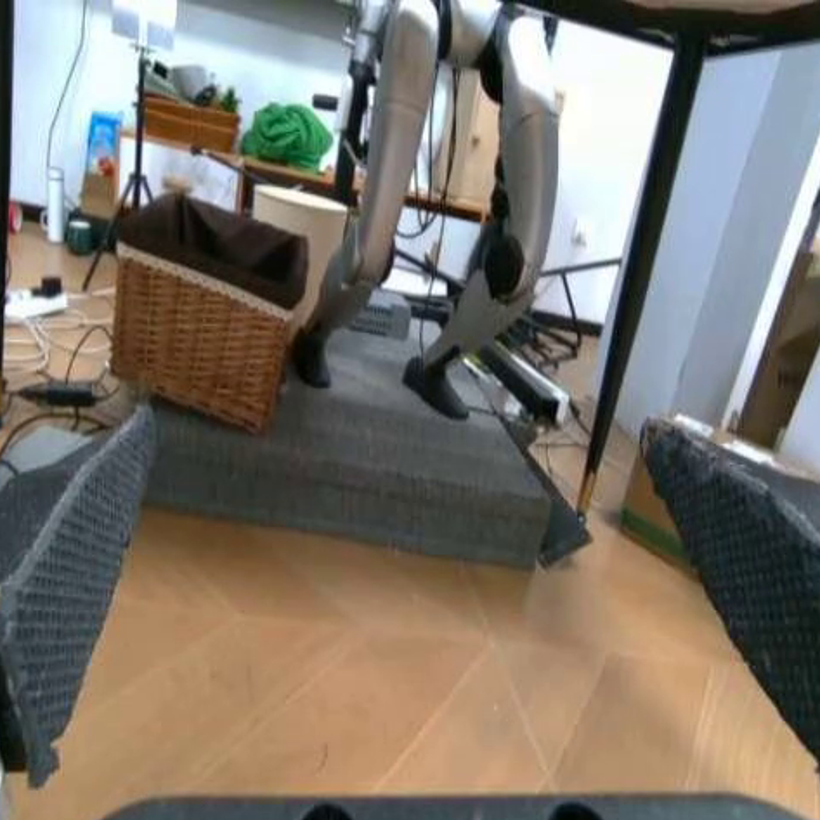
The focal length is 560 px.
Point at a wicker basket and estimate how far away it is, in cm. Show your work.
Location: (196, 338)
Opposite edges: (114, 308), (281, 373)
Apparent size = √((281 − 114)² + (373 − 308)²) = 179 px
Real size ≈ 29.7 cm
Distance = focal length × real size / apparent size = 560 × 29.7 / 179 = 92.9 cm
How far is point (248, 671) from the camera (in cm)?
75.1
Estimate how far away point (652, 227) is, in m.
1.018
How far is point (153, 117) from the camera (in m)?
2.158
